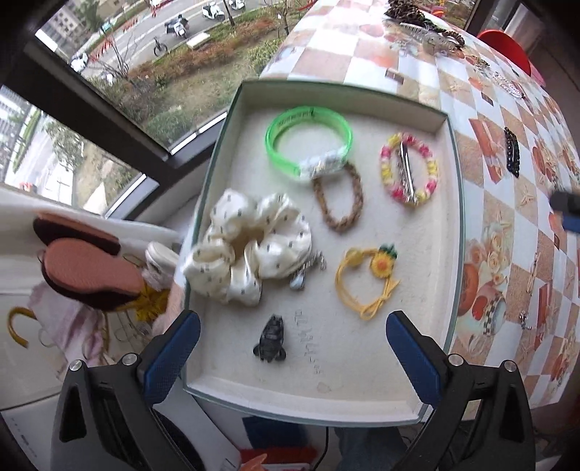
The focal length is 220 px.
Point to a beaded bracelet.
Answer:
(408, 169)

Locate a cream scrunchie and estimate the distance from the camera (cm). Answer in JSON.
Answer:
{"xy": [250, 246], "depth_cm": 16.6}

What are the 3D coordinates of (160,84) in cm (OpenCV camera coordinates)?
(-131.1, -161.4, 147.3)

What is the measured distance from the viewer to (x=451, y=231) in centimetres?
16.1

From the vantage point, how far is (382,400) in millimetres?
164

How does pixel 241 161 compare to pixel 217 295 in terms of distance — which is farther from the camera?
pixel 241 161

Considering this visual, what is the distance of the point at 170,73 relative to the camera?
4.581 ft

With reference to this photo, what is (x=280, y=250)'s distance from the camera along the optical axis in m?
0.159

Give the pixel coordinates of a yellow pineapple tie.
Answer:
(366, 275)

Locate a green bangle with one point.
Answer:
(308, 139)

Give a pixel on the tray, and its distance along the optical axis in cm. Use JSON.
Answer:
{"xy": [454, 225], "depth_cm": 15.5}

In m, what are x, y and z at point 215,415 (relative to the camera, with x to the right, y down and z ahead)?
(-0.335, 0.727, 0.722)

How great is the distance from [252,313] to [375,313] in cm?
10.3

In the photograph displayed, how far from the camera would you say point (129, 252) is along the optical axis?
1.807ft

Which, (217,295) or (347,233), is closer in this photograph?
(217,295)

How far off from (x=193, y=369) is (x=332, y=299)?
13.9 cm

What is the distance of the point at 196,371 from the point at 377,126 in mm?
294

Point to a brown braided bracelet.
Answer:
(339, 197)

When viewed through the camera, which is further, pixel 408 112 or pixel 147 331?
pixel 147 331

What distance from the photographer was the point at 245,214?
0.487 ft

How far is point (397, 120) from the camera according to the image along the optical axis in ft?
0.620

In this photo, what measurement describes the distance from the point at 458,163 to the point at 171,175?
0.754 m

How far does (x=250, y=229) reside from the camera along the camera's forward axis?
16.2cm
